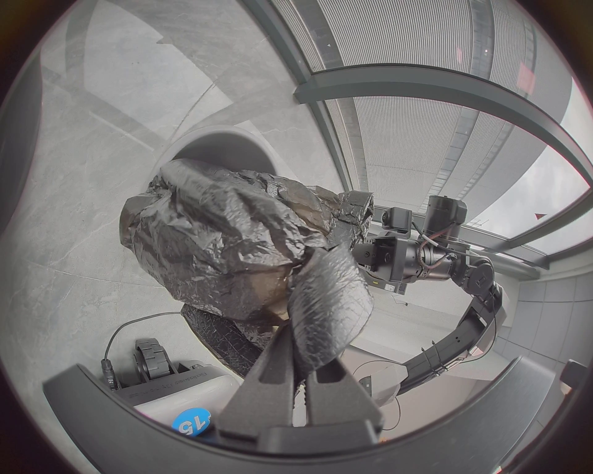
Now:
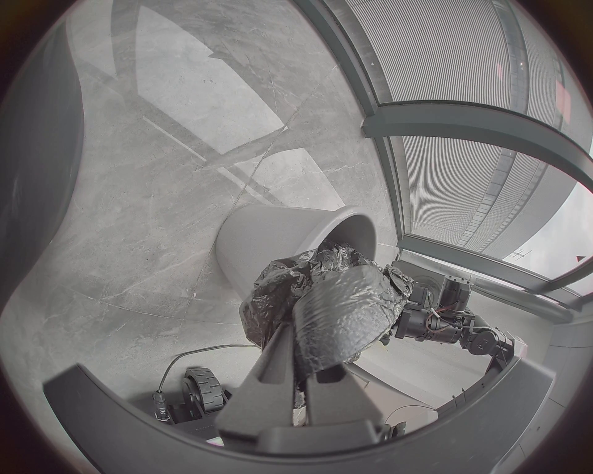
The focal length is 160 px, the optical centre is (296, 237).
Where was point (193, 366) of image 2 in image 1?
[141, 338]
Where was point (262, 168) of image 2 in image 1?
[183, 130]
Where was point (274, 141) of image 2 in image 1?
[194, 106]
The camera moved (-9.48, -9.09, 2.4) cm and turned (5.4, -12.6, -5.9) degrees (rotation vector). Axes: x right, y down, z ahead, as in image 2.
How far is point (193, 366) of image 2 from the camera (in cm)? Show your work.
Same point in image 1: (141, 338)
Lens distortion: too large to triangulate
Depth ~ 31.3 cm
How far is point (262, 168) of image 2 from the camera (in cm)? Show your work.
Same point in image 1: (183, 130)
Lens distortion: too large to triangulate
Depth ~ 32.7 cm
